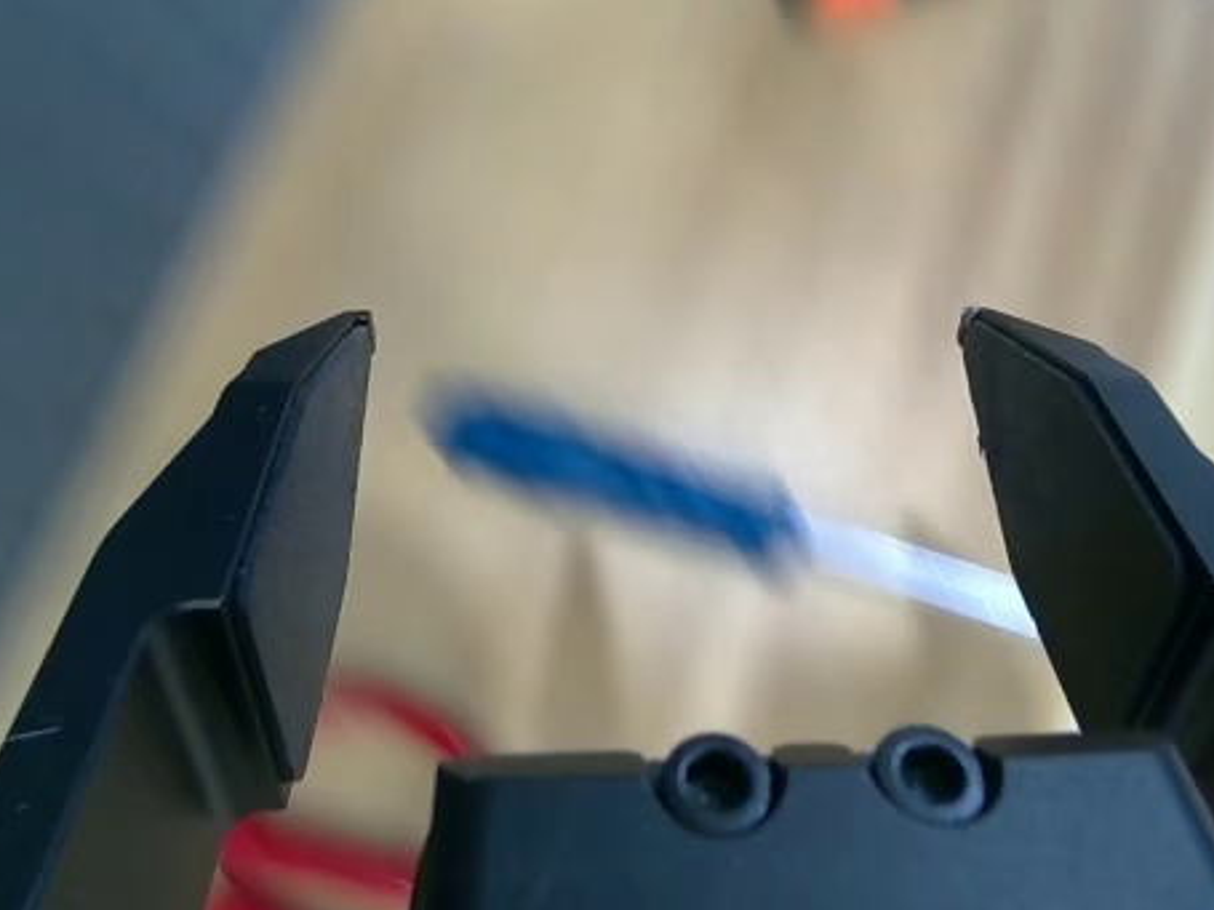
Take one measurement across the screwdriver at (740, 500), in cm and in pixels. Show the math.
True span ≈ 1.9 cm
Opposite edges: (724, 549), (750, 473)
Apparent span = √((750 − 724)² + (549 − 473)²) = 80 px
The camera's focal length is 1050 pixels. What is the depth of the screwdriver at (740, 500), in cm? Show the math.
Depth = focal length × true span ÷ apparent span = 1050 × 1.9 ÷ 80 = 24.9 cm
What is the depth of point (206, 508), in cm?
8.7
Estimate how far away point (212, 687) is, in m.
0.082
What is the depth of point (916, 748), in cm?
6.3
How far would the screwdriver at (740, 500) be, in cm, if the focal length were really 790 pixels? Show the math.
Depth = focal length × true span ÷ apparent span = 790 × 1.9 ÷ 80 = 18.8 cm
